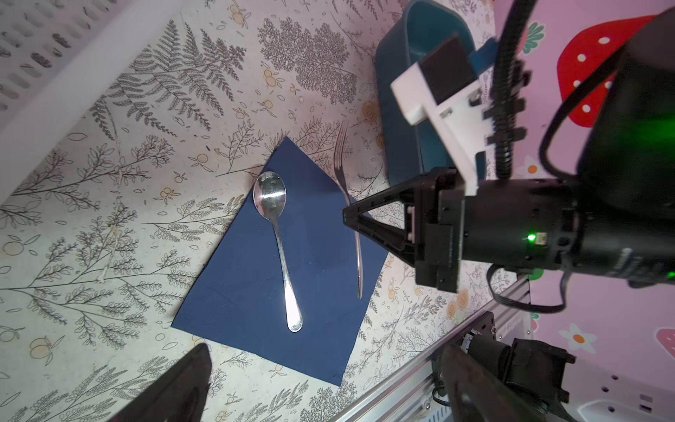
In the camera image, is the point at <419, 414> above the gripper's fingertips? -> no
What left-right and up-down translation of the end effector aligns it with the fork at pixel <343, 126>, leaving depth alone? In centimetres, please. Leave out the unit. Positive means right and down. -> +2.4, -5.3
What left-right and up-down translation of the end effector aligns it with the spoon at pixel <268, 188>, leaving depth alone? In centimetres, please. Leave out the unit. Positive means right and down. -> -5.5, -1.1
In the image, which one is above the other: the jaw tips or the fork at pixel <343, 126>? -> the fork at pixel <343, 126>
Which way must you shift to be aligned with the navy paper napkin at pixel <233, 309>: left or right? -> left
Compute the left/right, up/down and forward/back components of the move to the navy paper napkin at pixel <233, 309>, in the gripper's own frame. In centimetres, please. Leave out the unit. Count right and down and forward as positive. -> -9.0, +8.8, +11.0
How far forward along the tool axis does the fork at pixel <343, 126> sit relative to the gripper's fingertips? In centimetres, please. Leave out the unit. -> 26.2
